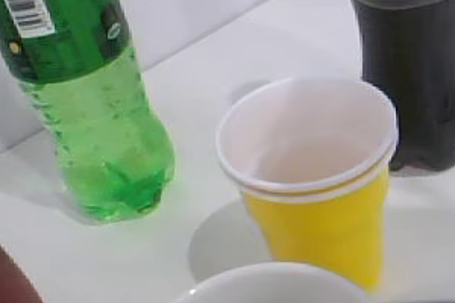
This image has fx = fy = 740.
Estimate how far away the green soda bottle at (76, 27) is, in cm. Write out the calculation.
True span ~ 5.8 cm
Opposite edges: (2, 54), (124, 11)
Span in pixels = sqrt((124 - 2)**2 + (54 - 11)**2) = 129 px
Depth = focal length * true span / span in pixels = 740 * 5.8 / 129 = 33.3 cm
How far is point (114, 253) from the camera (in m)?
0.388
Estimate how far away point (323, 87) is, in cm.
31.5
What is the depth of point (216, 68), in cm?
50.1
